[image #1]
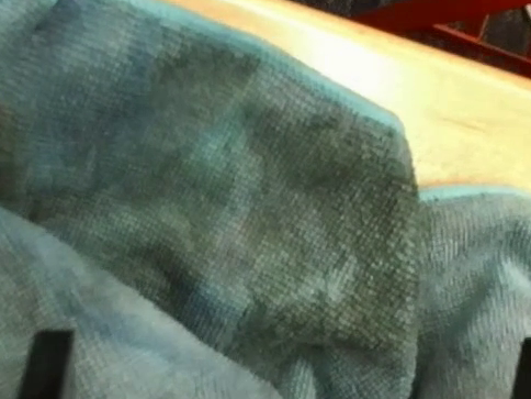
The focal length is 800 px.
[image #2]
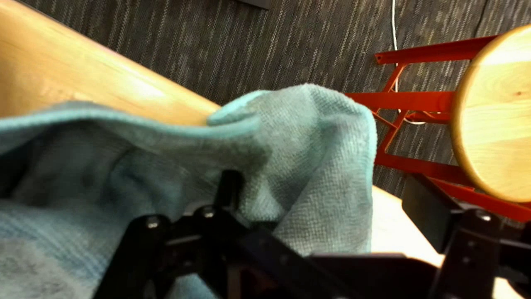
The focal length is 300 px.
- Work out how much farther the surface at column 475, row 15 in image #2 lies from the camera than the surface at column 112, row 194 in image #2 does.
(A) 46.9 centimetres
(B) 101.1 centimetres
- (B)
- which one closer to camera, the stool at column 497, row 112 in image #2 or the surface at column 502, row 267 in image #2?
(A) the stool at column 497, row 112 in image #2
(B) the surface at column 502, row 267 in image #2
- (B)
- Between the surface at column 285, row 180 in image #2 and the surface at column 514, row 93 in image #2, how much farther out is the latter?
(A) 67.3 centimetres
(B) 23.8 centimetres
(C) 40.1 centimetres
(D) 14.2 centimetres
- (C)
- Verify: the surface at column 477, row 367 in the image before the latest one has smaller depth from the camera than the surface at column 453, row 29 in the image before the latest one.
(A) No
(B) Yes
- (B)
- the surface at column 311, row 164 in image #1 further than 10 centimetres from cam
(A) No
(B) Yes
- (B)
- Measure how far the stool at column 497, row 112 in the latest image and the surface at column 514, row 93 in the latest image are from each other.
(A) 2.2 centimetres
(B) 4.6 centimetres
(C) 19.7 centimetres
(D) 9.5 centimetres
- (B)
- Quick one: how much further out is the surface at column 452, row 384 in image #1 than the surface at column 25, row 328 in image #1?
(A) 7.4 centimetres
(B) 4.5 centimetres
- (B)
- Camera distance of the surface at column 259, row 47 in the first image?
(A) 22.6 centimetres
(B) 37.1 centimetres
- (A)
